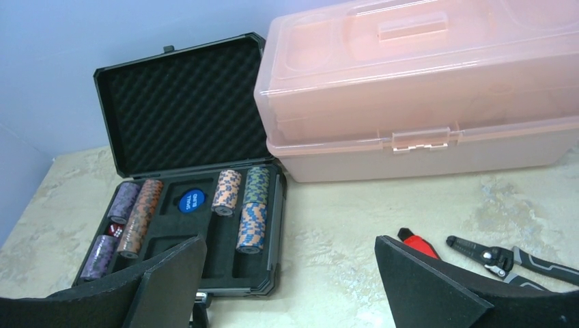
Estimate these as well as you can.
Query: From the fingertips, how far forward (along the gripper axis) is the blue disc @ (192, 201) (centimetres)?
Result: 27.1 cm
Query: From the fingertips, how far forward (along the gripper axis) is the pink box @ (411, 88) (centimetres)?
Result: 23.2 cm
Query: Tell me the sideways offset of the blue disc @ (192, 201) relative to the end effector. In centimetres, please.
Result: left: 17.8 cm
